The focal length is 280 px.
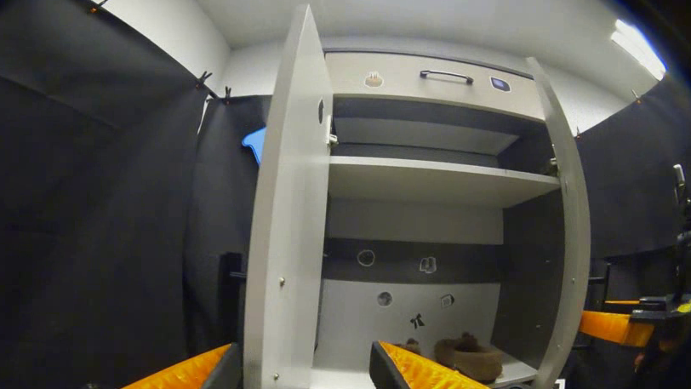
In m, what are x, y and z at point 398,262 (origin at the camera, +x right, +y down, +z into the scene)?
(0.132, 0.185, 0.634)

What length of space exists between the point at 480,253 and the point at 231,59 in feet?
6.565

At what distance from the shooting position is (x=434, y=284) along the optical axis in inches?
24.27

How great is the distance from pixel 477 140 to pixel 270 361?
27.30 inches

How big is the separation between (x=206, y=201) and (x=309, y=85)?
2.394 ft

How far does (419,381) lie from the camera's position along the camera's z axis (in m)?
0.091

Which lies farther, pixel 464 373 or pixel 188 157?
pixel 188 157

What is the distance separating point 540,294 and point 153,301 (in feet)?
3.404

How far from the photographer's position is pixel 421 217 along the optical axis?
666 mm

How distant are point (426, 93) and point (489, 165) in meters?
0.359

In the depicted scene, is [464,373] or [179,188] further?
[179,188]

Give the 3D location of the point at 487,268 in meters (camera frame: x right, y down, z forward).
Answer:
(0.380, 0.206, 0.624)

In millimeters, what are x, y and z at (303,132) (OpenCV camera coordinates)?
(-38, -67, 249)

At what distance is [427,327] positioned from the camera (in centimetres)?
58.5

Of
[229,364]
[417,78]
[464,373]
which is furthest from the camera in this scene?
[417,78]

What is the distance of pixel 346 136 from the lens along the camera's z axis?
26.87 inches

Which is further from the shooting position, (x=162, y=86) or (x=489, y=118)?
(x=162, y=86)

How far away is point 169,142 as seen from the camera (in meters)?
0.749

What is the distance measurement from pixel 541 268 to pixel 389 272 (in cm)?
36.8

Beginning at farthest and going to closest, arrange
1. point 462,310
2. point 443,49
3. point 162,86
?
1. point 443,49
2. point 162,86
3. point 462,310

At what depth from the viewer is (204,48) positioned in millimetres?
1346

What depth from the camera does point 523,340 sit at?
424mm

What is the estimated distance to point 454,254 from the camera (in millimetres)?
637
